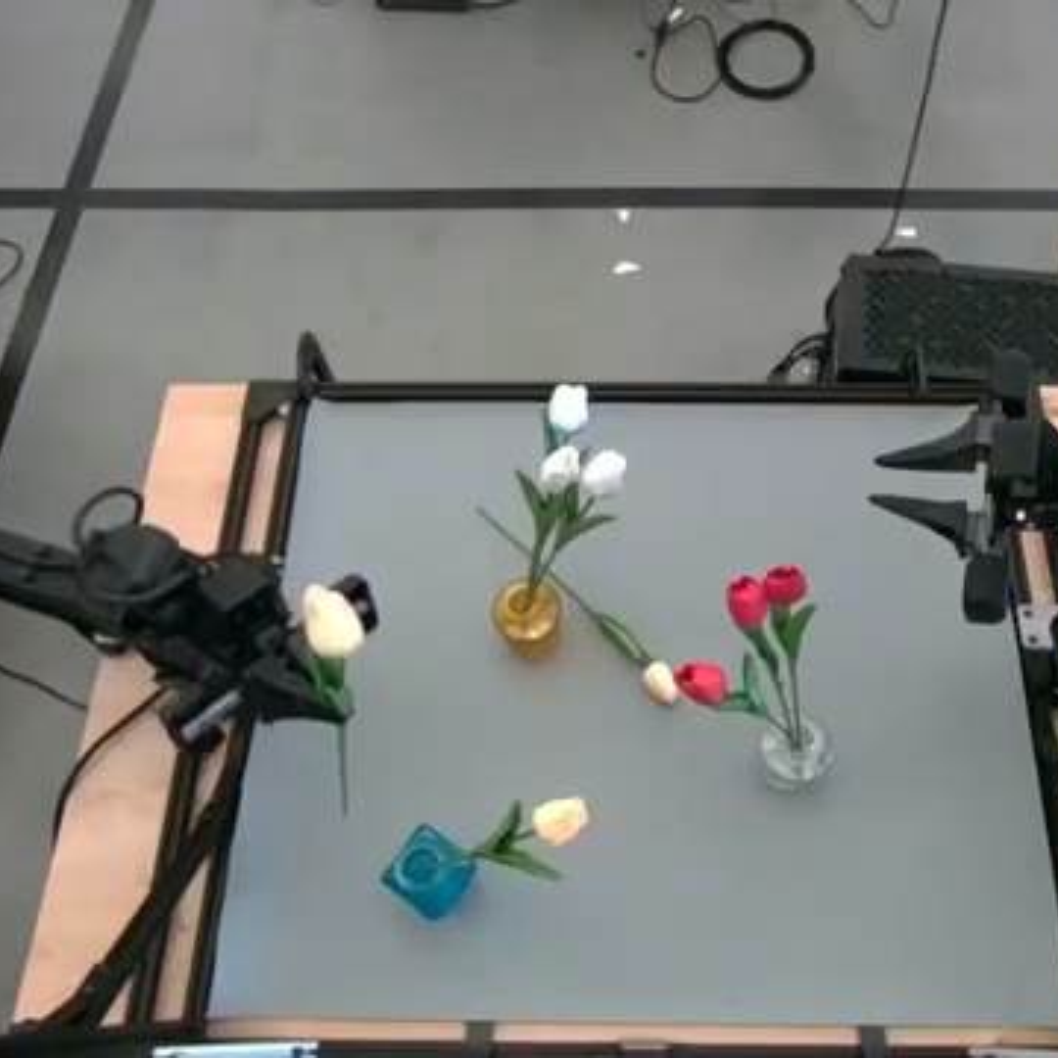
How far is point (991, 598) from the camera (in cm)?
61.2
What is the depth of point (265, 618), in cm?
72.3
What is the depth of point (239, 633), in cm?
70.6
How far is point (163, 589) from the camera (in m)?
0.70
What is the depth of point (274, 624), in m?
0.72
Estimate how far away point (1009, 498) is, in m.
0.57
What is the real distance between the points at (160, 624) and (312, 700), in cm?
19.3
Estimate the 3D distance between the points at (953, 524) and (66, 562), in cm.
71.2
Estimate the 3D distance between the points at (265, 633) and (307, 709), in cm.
7.2
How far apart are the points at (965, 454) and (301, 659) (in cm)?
50.9
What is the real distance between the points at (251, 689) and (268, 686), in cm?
1.4
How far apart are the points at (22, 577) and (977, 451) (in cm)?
76.7
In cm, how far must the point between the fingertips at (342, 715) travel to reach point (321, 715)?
1.7
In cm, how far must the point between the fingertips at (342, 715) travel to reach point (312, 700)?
2.4
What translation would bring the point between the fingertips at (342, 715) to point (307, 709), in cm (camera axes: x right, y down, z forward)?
-2.9, -0.3, 0.9
